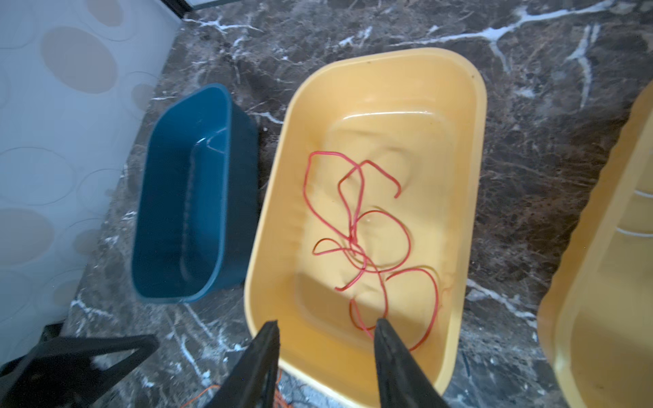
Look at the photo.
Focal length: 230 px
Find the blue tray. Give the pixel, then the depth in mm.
x=184, y=190, 353 millimetres
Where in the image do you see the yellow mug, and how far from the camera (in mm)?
I can't tell, because I don't see any yellow mug.
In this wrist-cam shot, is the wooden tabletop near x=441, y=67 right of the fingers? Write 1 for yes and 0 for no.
This photo doesn't show any wooden tabletop.
